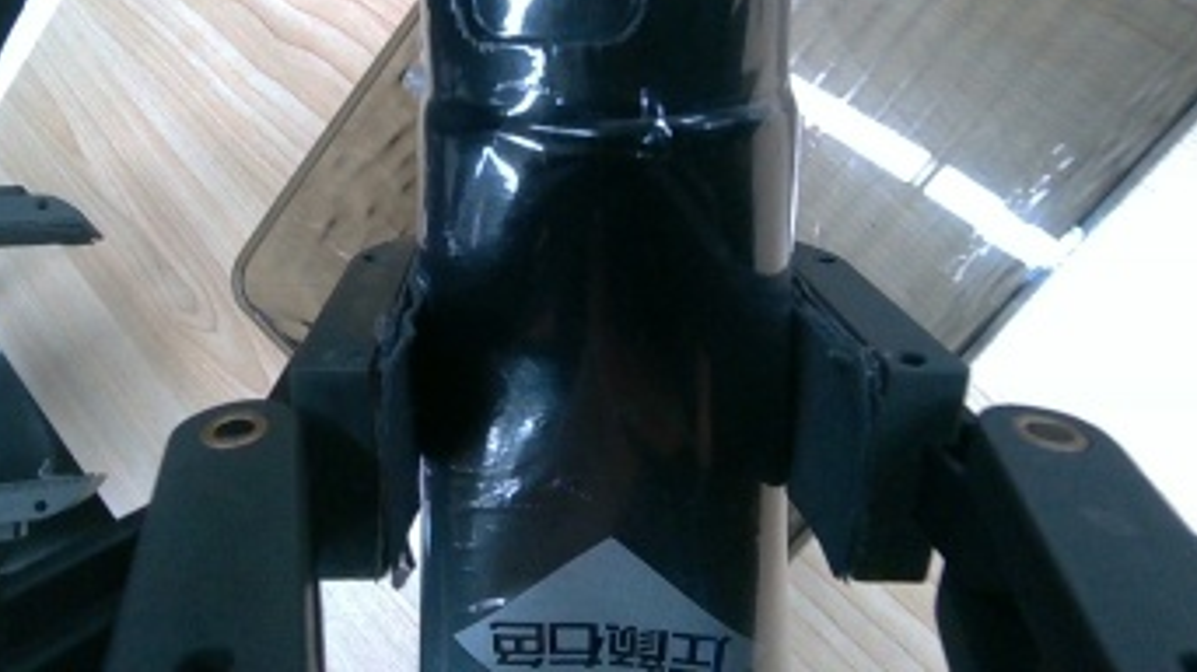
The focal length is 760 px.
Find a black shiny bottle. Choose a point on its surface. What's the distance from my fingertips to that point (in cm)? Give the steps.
Where the fingertips would meet: at (587, 295), depth: about 11.2 cm
Black shiny bottle: at (603, 285), depth: about 7.4 cm
Ahead = object depth - fingertip depth = 7.4 - 11.2 = -3.8 cm
Right of the fingertips: about -0.1 cm
Down from the fingertips: about -0.3 cm
Distance = sqrt(ahead^2 + right^2 + down^2) = sqrt((-3.8)^2 + (-0.1)^2 + (-0.3)^2) = 3.8 cm
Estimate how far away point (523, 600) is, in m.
0.080
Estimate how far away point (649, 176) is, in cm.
7.2
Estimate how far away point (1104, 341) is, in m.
0.202
